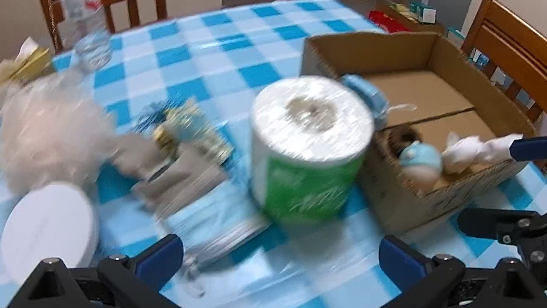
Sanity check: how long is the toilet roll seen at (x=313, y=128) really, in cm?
13.3

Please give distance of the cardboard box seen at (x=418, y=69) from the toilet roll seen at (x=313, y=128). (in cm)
35.3

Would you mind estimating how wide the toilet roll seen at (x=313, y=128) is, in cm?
8.8

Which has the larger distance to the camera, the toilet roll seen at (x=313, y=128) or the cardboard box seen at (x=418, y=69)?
cardboard box

